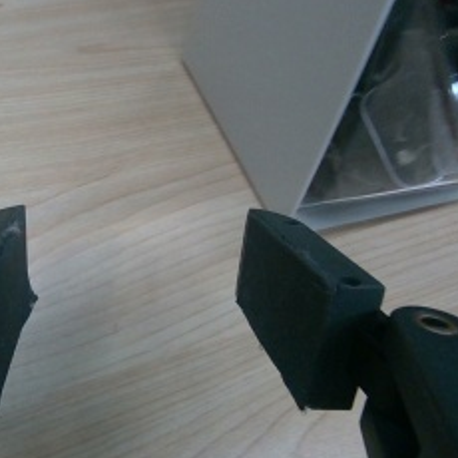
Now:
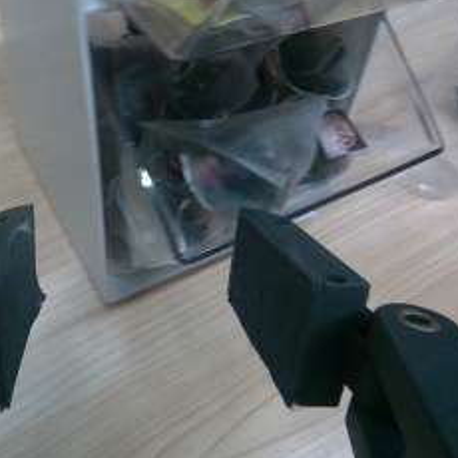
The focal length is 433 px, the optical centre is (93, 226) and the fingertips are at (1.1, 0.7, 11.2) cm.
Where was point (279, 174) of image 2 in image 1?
out of view
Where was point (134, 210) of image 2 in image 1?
[386, 126]
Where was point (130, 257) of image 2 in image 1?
[335, 189]
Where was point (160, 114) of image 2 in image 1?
[437, 25]
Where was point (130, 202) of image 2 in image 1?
[381, 118]
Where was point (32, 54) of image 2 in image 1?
out of view
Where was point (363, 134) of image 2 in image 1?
out of view
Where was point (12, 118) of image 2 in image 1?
[174, 37]
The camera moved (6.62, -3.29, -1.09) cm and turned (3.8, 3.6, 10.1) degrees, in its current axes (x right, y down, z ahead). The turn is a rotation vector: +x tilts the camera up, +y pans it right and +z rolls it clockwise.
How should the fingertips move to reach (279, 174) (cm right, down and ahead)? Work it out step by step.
In image 1: out of view, so can't triangulate
Depth ≈ 13.6 cm
Right of the camera = (x - centre x) * depth / focal length = (279 - 93) * 13.6 / 433 = 5.8 cm
Down from the camera = (y - centre y) * depth / focal length = (174 - 226) * 13.6 / 433 = -1.6 cm
From the fingertips = (right, down, depth) - fingertips = (5.8, -1.6, 13.6) - (1.1, 0.7, 11.2) = (4.7, -2.3, 2.4) cm
Between the fingers? no
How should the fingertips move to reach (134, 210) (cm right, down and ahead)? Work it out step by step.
In image 1: (386, 126)
Lens distortion: small
With the camera's turn undone = (386, 126) rotated by (-3.8, -3.6, -10.1) degrees = (326, 114)
Disparity in x = 326 - 134 = 192 px
Pixels from centre = 326 - 93 = 233 px
Depth = (focal length * move right - pixels from centre * move ahead) / disparity = (433 * 6.62 - 233 * (-1.09)) / 192 = (2866.46 - (-253.97)) / 192 = 3120.43 / 192 = 16.3 cm
Right of the camera = (x - centre x) * depth / focal length = (134 - 93) * 16.3 / 433 = 1.5 cm
Down from the camera = (y - centre y) * depth / focal length = (210 - 226) * 16.3 / 433 = -0.6 cm
From the fingertips = (right, down, depth) - fingertips = (1.5, -0.6, 16.3) - (1.1, 0.7, 11.2) = (0.4, -1.3, 5.1) cm
Between the fingers? no
